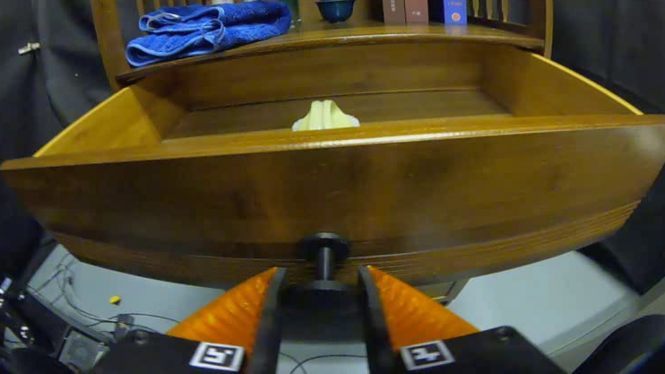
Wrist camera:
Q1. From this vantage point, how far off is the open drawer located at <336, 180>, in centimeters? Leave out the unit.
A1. 12.8

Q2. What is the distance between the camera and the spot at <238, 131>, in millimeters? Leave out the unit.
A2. 348

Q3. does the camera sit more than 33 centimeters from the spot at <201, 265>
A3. nope

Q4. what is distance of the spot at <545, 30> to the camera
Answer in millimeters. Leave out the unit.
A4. 220

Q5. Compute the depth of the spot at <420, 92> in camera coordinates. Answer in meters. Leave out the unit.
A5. 0.393

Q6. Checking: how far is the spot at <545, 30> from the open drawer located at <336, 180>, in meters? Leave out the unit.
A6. 0.326

